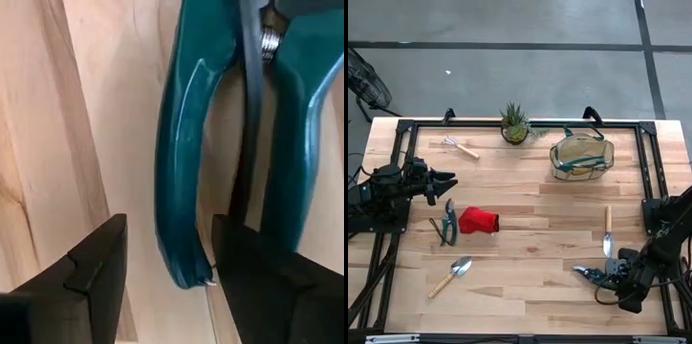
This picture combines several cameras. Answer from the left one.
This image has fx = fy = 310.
The distance separating the pruning shears at (179, 143) from the fingertips is 3.2 cm.
